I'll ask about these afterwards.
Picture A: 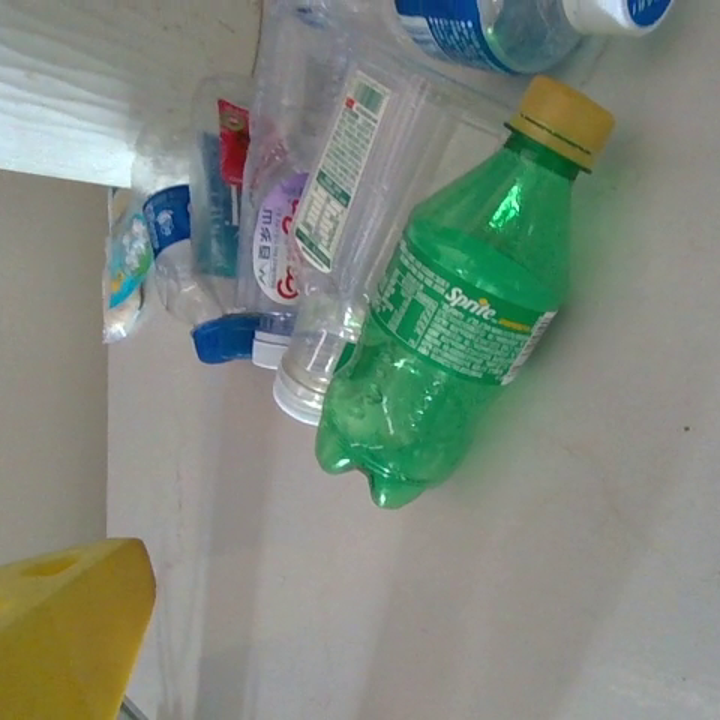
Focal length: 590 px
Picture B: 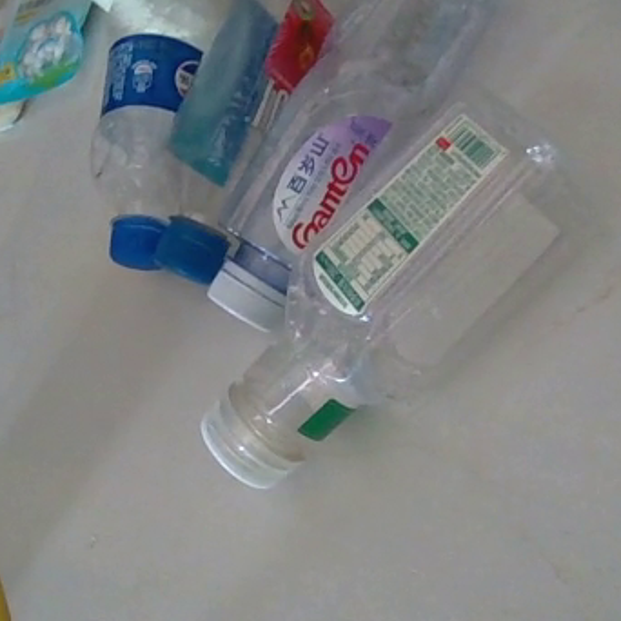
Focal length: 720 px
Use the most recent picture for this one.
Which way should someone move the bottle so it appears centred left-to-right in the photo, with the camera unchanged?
Left.
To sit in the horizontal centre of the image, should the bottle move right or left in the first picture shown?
Left.
